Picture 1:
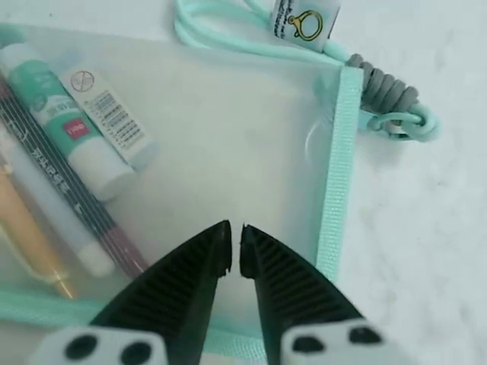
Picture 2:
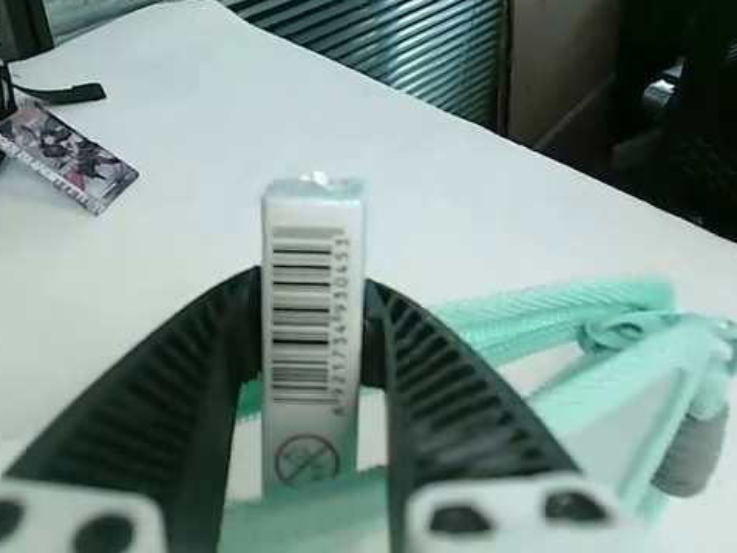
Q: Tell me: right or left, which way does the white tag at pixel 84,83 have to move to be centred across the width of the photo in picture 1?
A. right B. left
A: A. right
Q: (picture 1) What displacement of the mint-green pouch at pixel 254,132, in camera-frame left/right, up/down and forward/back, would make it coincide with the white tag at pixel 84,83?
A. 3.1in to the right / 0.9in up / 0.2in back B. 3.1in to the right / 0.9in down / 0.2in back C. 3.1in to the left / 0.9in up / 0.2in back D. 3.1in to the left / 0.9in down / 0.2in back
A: C. 3.1in to the left / 0.9in up / 0.2in back
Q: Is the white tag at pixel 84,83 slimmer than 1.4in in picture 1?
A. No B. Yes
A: B. Yes
